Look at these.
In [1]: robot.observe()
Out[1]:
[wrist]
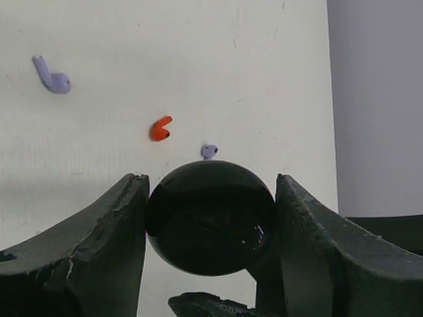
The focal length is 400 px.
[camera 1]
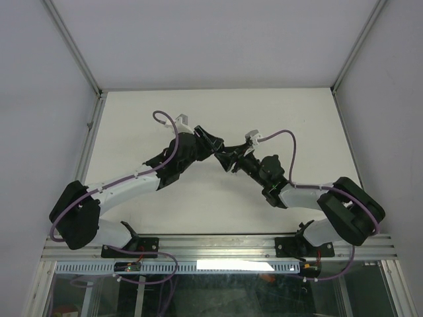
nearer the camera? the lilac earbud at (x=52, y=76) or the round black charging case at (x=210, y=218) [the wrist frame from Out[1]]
the round black charging case

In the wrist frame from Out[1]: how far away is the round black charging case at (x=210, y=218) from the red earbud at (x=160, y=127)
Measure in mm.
231 millimeters

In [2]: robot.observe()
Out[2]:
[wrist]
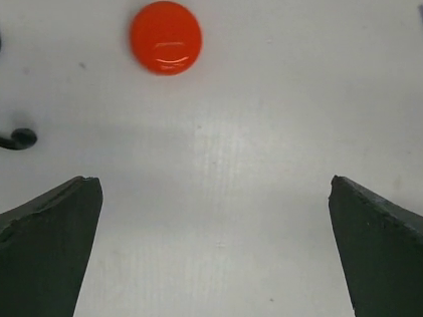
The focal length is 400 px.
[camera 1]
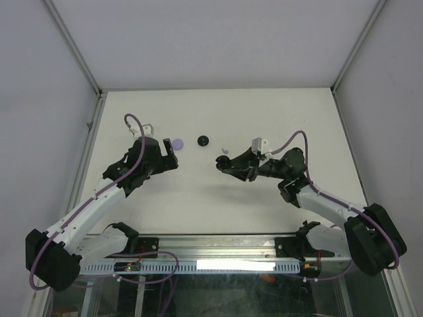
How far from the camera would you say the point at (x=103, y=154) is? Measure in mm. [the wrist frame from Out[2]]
267 millimeters

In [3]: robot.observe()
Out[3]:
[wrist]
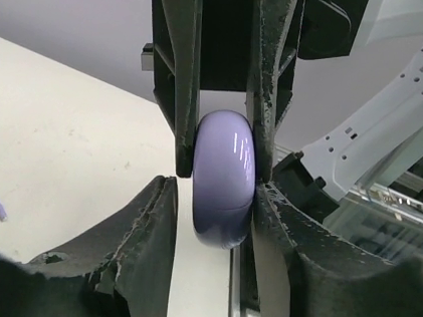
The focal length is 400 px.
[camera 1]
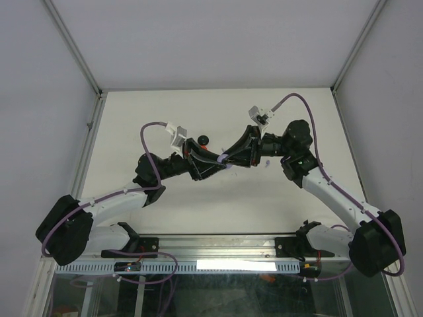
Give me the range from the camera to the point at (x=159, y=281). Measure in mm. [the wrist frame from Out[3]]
111 millimeters

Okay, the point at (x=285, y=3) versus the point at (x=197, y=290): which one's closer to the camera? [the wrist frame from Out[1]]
the point at (x=197, y=290)

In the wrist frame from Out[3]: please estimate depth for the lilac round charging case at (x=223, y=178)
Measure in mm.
120 millimeters

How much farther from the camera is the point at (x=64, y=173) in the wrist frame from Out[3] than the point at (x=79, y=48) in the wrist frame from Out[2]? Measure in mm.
248 millimeters

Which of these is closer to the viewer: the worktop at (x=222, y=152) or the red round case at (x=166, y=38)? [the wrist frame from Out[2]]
the red round case

